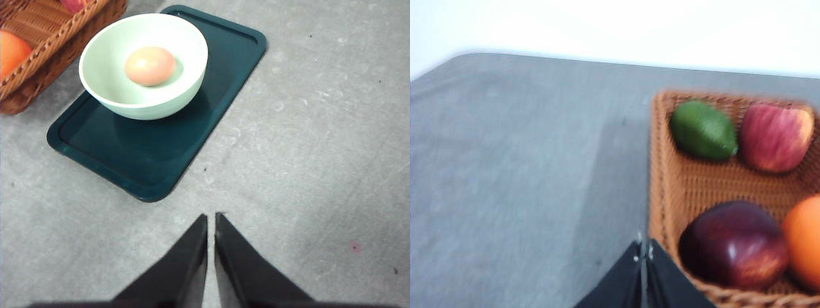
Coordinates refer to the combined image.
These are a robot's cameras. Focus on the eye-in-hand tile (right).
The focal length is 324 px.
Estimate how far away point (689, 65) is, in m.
0.710
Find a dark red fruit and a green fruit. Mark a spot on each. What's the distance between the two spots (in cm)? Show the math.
Dark red fruit: pixel (735, 245), depth ≈ 19.4 cm
Green fruit: pixel (703, 130), depth ≈ 34.3 cm
Difference across the image ≈ 8.7 cm
Depth difference = 34.3 - 19.4 = 14.9 cm
Total distance = √(difference across the image² + depth difference²) = √(8.7² + 14.9²) = 17.3 cm
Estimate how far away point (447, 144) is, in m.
0.383
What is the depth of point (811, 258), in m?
0.208
